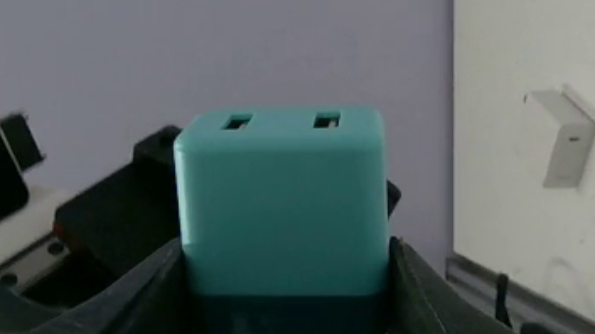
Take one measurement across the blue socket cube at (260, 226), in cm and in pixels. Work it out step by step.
True span: about 4.0 cm
Edge pixels: (180, 228), (388, 224)
Span in pixels = sqrt((388 - 180)^2 + (228 - 224)^2) = 208 px
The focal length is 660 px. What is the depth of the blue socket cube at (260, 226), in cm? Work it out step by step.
Depth = focal length * true span / span in pixels = 660 * 4.0 / 208 = 12.7 cm
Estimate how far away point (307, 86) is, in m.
0.72
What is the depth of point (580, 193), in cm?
49.2
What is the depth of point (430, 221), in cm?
75.7
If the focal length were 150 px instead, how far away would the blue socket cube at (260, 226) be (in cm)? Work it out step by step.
Depth = focal length * true span / span in pixels = 150 * 4.0 / 208 = 2.9 cm
